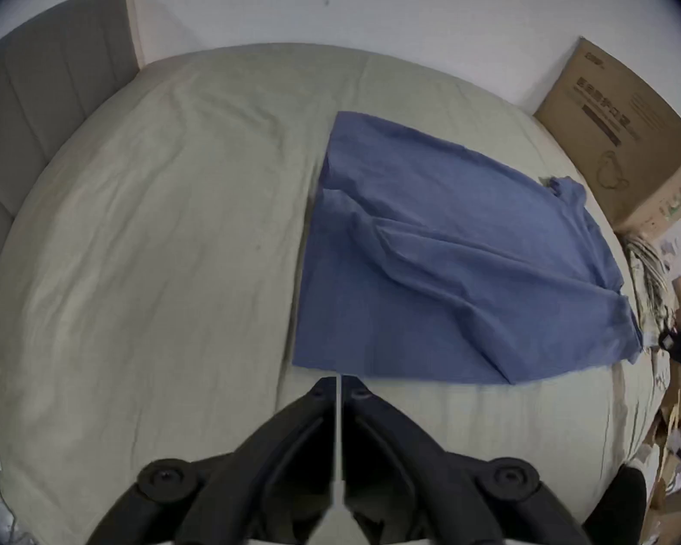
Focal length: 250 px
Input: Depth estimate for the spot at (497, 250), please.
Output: Approximately 24 centimeters
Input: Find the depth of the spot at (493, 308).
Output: Approximately 21 centimeters
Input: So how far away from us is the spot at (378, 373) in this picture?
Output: Approximately 17 centimeters
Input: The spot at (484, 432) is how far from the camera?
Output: Approximately 16 centimeters
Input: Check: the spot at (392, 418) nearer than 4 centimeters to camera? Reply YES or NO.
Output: NO
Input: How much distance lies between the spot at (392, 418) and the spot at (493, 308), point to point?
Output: Approximately 19 centimeters
